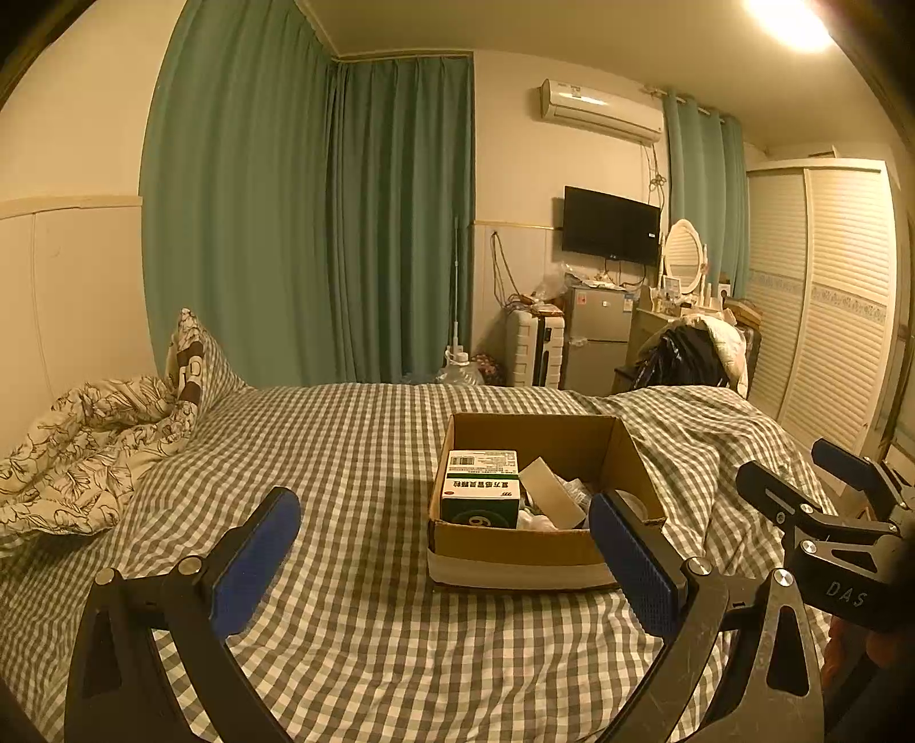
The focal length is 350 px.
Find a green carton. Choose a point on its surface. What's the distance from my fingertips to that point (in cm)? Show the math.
Where the fingertips would meet: pixel (442, 482), depth ≈ 13.1 cm
Green carton: pixel (482, 496), depth ≈ 32.0 cm
Ahead = object depth − fingertip depth = 32.0 − 13.1 = 18.9 cm
Right of the fingertips ≈ 3.7 cm
Down from the fingertips ≈ 6.4 cm
Total distance = √(ahead² + right² + down²) = √(18.9² + 3.7² + 6.4²) = 20.3 cm
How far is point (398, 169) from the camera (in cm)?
192.3
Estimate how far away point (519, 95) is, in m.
1.682
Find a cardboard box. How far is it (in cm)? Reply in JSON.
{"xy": [532, 549], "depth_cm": 27.0}
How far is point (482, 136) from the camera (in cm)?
182.4
